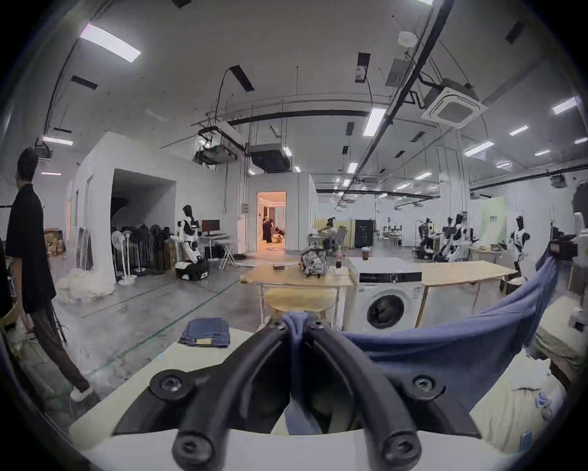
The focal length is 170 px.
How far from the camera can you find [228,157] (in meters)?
5.307

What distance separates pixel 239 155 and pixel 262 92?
2499 millimetres

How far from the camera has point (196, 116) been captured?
16.324 feet

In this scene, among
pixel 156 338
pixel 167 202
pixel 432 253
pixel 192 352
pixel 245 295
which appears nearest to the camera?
pixel 192 352

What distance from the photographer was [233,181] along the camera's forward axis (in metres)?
5.976

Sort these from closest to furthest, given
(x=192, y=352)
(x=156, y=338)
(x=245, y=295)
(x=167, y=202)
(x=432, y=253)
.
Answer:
(x=192, y=352)
(x=156, y=338)
(x=245, y=295)
(x=167, y=202)
(x=432, y=253)

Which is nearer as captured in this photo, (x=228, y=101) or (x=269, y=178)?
(x=228, y=101)

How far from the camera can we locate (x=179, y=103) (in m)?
3.956

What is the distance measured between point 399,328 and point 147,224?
6453mm

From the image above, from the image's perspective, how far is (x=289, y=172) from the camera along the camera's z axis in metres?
6.425

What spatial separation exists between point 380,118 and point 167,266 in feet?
20.314

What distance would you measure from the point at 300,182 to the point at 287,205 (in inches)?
38.79

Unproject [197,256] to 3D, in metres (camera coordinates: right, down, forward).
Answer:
(-2.061, 0.439, 3.335)

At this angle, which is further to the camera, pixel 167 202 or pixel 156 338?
pixel 167 202

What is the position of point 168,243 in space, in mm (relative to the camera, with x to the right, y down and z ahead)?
(-3378, 185, 3924)

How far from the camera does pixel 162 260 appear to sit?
3662 mm

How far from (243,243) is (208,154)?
3421 millimetres

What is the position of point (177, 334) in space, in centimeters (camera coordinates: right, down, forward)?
(-134.1, 113.4, 150.7)

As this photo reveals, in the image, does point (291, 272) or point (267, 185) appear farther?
point (267, 185)

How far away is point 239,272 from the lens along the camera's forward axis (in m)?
4.195

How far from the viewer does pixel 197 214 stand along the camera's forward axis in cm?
497.9

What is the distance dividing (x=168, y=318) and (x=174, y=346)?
5.301ft

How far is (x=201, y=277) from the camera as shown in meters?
3.300
